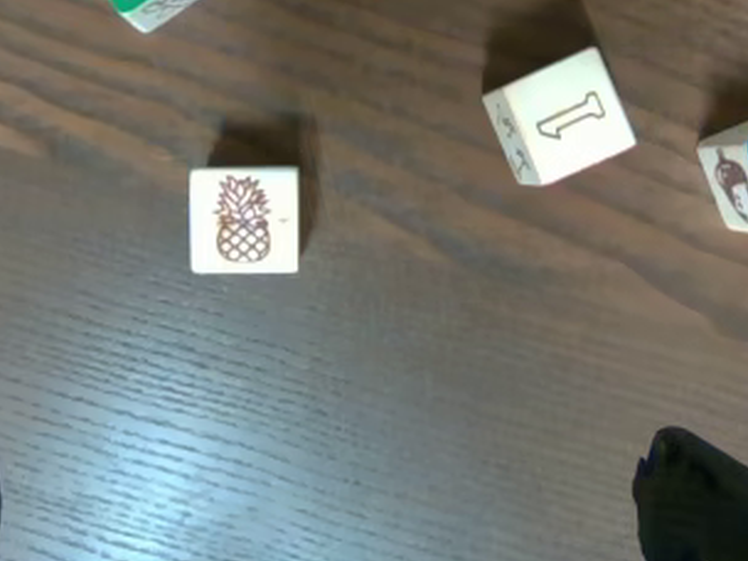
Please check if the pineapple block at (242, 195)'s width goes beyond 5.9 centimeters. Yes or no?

No.

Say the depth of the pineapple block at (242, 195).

Roughly 22.3 centimeters.

